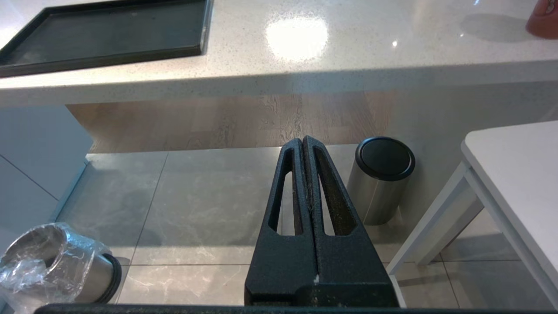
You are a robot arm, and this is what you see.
In the comparison between the matte steel cylinder near column 379, row 180 and the spot at column 365, row 33, the closer to the camera is the spot at column 365, row 33.
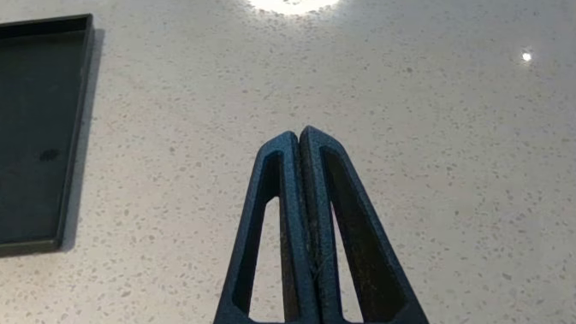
In the comparison between the tabletop near column 390, row 118 and the spot at column 205, row 9, the closer to the camera is the tabletop near column 390, row 118.
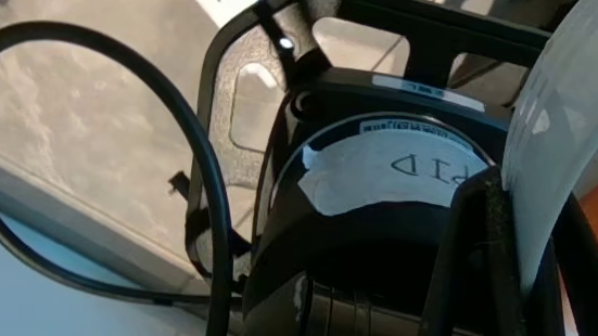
In the comparison between the spot at column 465, row 157 and the spot at column 111, row 150, the closer to the camera is the spot at column 465, row 157.
